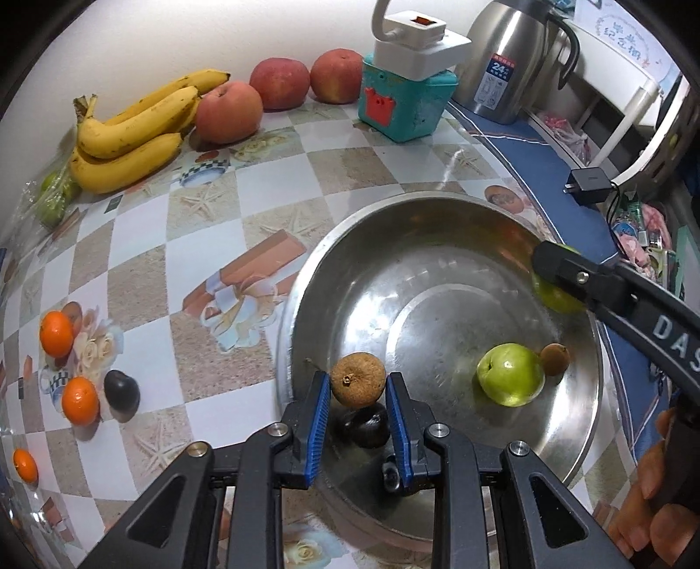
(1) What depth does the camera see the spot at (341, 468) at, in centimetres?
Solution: Maybe 11.9 cm.
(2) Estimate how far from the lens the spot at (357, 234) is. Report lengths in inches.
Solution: That's 6.2 in.
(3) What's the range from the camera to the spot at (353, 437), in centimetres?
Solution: Maybe 12.8 cm.
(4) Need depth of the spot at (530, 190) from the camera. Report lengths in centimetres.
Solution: About 24.6 cm from the camera.
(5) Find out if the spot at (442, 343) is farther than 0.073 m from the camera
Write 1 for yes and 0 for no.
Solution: 1
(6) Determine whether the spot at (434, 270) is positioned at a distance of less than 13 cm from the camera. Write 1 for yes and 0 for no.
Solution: 0
